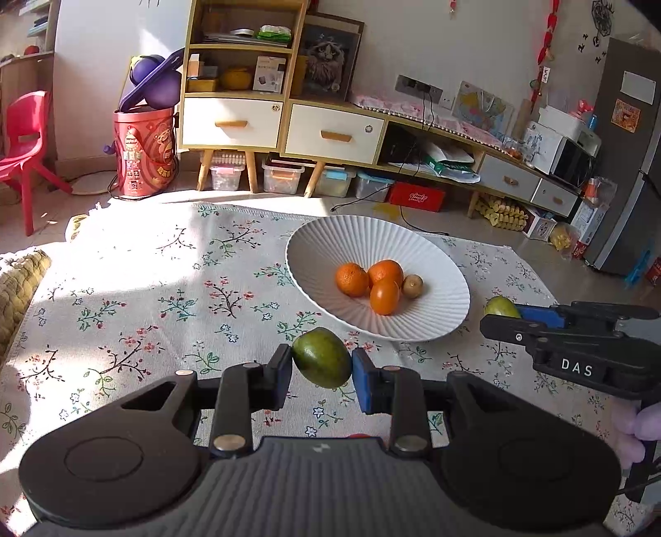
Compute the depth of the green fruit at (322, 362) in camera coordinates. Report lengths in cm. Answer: The green fruit at (322, 362) appears at a camera distance of 14.2 cm.
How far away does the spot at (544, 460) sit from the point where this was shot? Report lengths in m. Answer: From where the picture was taken, the spot at (544, 460) is about 0.045 m away.
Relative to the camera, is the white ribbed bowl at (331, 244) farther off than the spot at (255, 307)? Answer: yep
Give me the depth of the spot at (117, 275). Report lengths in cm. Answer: The camera is separated from the spot at (117, 275) by 27.8 cm.
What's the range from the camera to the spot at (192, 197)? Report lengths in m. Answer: Seen from the camera, the spot at (192, 197) lies at a depth of 1.098 m.
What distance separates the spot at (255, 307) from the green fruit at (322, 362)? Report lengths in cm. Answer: The spot at (255, 307) and the green fruit at (322, 362) are 17.3 cm apart.
